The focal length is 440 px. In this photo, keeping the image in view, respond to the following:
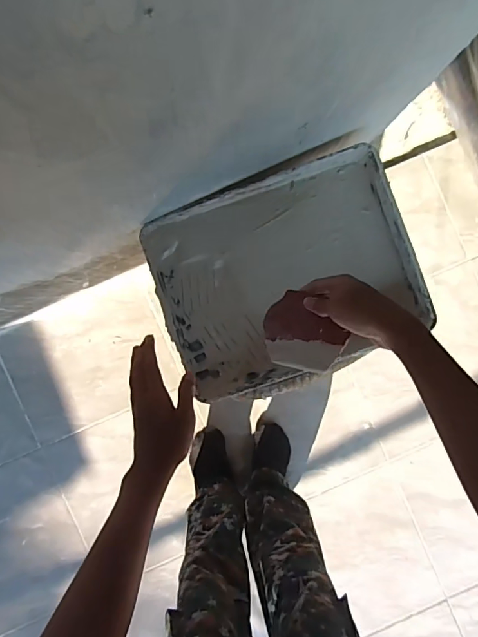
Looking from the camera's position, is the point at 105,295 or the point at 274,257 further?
the point at 105,295

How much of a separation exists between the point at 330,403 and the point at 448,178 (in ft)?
2.153

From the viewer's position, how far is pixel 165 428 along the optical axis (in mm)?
494

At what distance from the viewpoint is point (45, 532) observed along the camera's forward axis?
1.099 metres

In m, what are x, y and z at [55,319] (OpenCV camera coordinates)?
(-0.450, 0.002, 1.074)

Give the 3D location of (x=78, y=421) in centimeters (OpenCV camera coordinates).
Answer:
(-40.8, 26.1, 111.1)

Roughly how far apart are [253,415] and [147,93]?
0.923 meters

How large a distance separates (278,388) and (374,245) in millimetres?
256

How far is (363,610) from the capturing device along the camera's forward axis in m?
1.135

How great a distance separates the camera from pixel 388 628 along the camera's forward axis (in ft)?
3.686

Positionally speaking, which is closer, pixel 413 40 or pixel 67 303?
pixel 413 40

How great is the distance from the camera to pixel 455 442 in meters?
0.395

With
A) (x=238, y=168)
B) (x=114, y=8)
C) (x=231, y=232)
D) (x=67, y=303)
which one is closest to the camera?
(x=114, y=8)

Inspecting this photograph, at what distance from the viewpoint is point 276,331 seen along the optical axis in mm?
528

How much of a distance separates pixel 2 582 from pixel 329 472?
87.0 cm

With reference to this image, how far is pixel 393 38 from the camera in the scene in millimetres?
376

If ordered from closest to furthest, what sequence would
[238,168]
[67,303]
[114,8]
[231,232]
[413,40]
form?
[114,8]
[413,40]
[238,168]
[231,232]
[67,303]

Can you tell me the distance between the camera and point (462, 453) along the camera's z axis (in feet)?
1.279

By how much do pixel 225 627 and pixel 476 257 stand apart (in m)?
1.006

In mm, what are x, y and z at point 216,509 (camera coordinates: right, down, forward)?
(-51, 422, 973)

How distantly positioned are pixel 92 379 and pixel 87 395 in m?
0.043

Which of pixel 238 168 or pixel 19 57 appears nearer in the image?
pixel 19 57

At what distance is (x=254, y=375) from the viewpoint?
0.652 m
